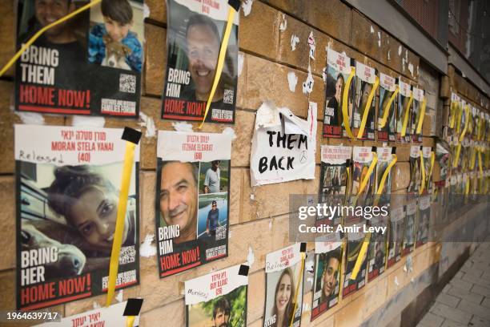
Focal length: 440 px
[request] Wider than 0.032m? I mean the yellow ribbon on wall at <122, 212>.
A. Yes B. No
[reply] B
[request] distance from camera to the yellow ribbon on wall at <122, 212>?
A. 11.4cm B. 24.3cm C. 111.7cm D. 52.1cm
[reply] C
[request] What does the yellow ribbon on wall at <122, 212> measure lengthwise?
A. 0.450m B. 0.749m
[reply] A
